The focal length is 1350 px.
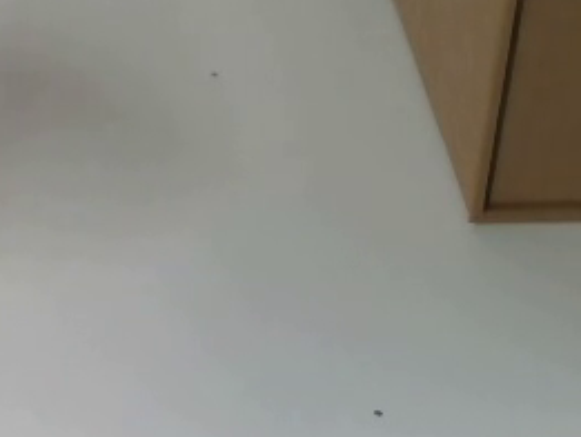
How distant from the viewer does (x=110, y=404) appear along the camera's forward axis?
0.440 meters

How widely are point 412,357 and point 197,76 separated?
0.661 feet

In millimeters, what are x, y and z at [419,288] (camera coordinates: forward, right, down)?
(493, 47, 25)

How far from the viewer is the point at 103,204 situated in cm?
53.0

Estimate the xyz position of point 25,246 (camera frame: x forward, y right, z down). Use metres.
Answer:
(0.506, -0.095, 0.011)

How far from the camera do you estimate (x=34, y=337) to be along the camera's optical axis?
0.465 meters

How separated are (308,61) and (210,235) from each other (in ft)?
0.461

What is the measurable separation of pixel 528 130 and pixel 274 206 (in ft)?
0.338

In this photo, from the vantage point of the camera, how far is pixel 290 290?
19.32 inches

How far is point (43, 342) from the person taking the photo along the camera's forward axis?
0.463m

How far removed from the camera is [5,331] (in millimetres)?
468

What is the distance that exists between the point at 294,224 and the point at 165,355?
0.089 meters

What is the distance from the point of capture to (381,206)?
535mm

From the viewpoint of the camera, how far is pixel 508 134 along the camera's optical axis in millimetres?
504

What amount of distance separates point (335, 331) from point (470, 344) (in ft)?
0.157

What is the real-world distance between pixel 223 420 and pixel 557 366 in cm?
11.7

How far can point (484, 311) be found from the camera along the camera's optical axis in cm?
48.5

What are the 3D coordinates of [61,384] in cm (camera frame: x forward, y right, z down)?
(44.7, -7.4, 5.4)
